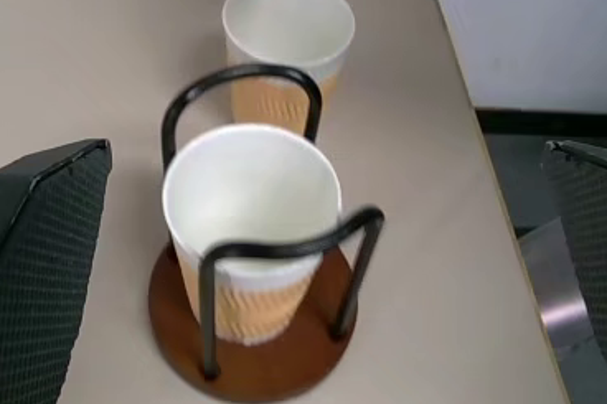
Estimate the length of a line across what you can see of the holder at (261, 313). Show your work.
Actual size ~ 9.8 cm
Edges: (156, 331), (357, 297)
Apparent size = sqrt((357 - 156)**2 + (331 - 297)**2) = 204 px
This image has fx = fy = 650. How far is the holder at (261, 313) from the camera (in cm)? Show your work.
Distance = focal length * actual size / apparent size = 650 * 9.8 / 204 = 31.2 cm
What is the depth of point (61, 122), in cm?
39.0
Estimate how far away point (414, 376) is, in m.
0.309
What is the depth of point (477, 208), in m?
0.372
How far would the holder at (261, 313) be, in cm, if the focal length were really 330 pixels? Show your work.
Distance = focal length * actual size / apparent size = 330 * 9.8 / 204 = 15.9 cm
